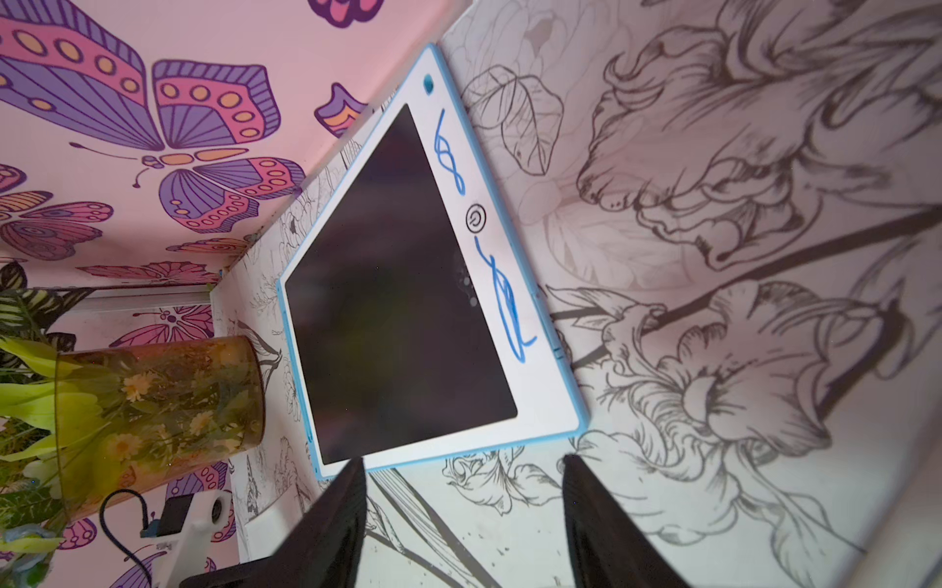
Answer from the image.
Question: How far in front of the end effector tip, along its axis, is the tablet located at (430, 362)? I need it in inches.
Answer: The tablet located at (430, 362) is 3.6 in ahead.

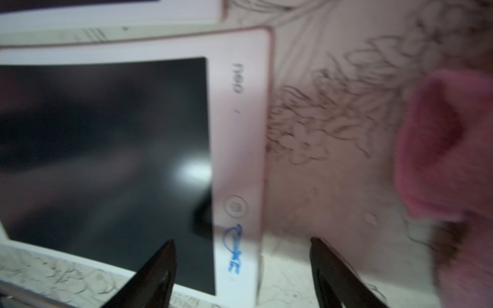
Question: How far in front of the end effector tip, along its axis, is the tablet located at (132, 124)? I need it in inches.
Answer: The tablet located at (132, 124) is 1.3 in ahead.

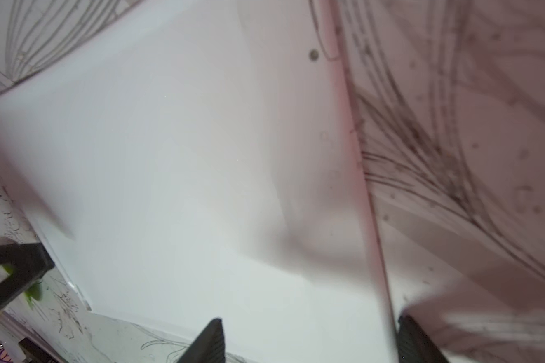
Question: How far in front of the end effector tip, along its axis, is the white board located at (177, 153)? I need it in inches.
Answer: The white board located at (177, 153) is 1.4 in ahead.

